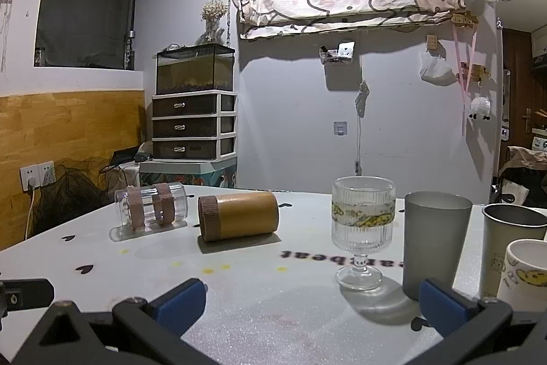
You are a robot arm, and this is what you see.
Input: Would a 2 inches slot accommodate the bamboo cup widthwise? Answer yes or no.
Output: No.
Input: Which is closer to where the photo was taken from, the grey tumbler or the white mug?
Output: The white mug.
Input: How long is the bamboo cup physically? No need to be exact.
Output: 5 inches.
